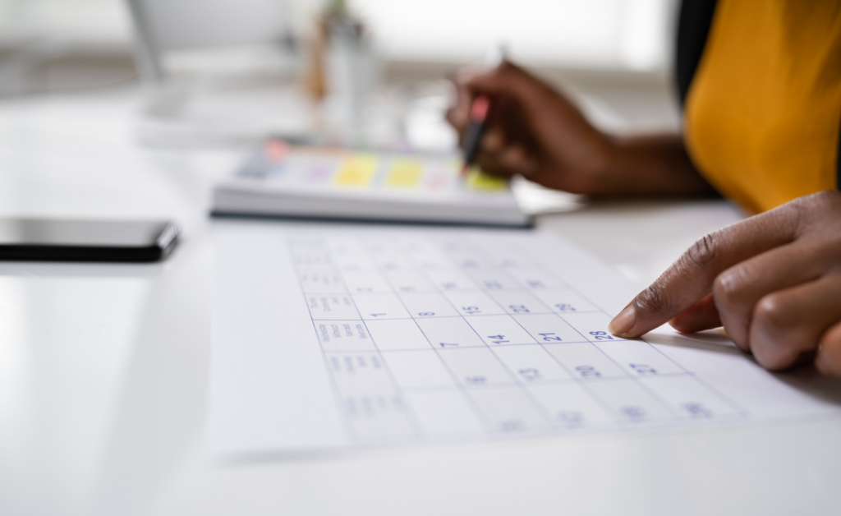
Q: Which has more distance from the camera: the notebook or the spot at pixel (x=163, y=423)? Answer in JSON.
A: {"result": "notebook"}
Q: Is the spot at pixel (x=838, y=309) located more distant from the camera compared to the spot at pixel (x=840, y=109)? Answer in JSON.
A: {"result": false}
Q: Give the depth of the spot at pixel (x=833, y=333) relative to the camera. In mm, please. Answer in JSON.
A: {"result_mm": 367}
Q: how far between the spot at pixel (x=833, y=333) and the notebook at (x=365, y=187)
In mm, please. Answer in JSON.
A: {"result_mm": 301}
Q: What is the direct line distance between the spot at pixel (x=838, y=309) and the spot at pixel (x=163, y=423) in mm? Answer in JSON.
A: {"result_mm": 279}
